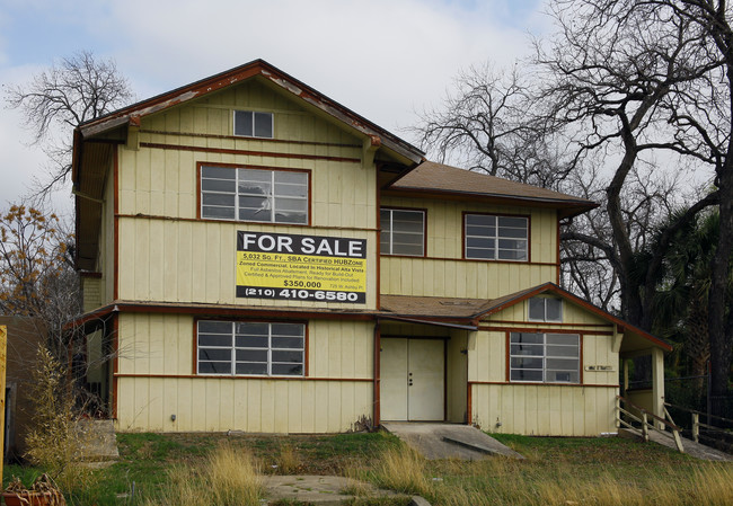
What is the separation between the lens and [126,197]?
2080 cm

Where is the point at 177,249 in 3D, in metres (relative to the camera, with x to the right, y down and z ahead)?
(-4.22, -0.08, 20.98)

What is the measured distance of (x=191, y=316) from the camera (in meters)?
21.0

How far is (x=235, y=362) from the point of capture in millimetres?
21250

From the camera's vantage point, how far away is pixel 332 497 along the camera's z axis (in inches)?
525

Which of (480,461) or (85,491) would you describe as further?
(480,461)

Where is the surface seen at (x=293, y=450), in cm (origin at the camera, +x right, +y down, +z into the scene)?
(-144, 389, 1855)

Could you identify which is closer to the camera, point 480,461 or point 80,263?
point 480,461

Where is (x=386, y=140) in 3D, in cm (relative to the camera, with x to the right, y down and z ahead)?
(46, -264, 2197)

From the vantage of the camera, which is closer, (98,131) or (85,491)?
(85,491)

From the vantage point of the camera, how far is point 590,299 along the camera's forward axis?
5328 centimetres

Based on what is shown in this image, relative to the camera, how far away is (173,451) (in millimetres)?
18141

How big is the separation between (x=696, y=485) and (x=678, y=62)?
18.0 meters

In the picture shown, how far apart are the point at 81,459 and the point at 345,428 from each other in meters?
8.72

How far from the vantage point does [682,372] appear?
3500cm

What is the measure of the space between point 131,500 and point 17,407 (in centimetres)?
848

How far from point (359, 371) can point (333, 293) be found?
191 centimetres

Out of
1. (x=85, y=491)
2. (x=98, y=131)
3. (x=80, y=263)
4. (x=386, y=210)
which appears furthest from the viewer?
(x=80, y=263)

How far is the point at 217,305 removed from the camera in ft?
68.8

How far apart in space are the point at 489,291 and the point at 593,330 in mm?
3222

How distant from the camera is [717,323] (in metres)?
26.5

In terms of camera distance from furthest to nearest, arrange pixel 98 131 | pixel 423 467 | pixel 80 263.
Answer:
1. pixel 80 263
2. pixel 98 131
3. pixel 423 467

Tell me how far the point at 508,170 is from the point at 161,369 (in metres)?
27.9
